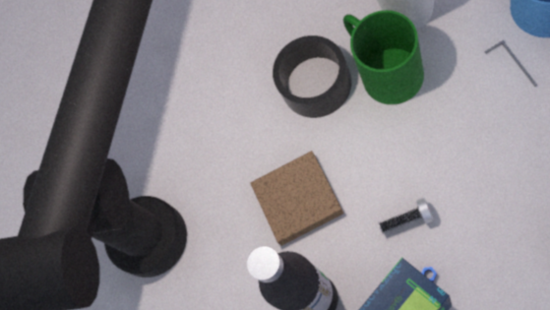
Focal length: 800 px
(1) The mug at (387,50) is less than 2 m from camera, true? Answer yes or no.
Solution: Yes.
(2) Depth estimate for point (261,43), please. I need it in metres. Answer in a sentence.
Solution: Point (261,43) has a depth from the camera of 1.070 m.
(3) Please tell me the depth of point (23,53) as seen from the camera. I need it in metres. Answer in a sentence.
Solution: The depth at point (23,53) is 1.159 m.
(4) What is the depth value of point (210,40)? I need it in metres. Answer in a sentence.
Solution: As far as I can tell, point (210,40) is 1.091 m from the camera.
(5) If I drew a straight line from the mug at (387,50) to point (23,53), how long would it be? I need it in metres. Answer in a sentence.
Solution: Measured in 3D, the distance from the mug at (387,50) to point (23,53) is 0.520 m.
(6) What depth would a depth sensor at the camera report for point (308,33)? I need it in metres. Answer in a sentence.
Solution: The estimated depth of point (308,33) from the camera is 1.058 m.
(7) Give the depth of point (279,48) relative to the camera. I need it in metres. Answer in a sentence.
Solution: The z-distance from the camera to point (279,48) is 1.061 m.
